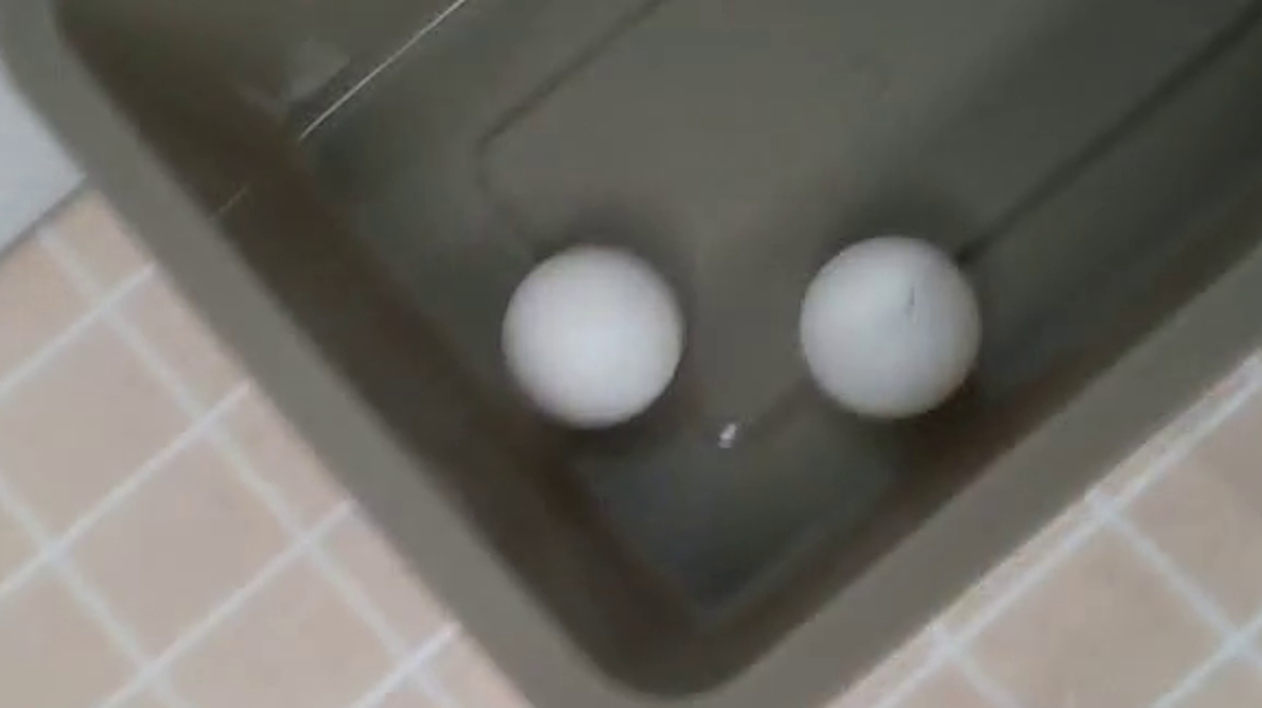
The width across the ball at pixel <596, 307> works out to 1.5 inches.
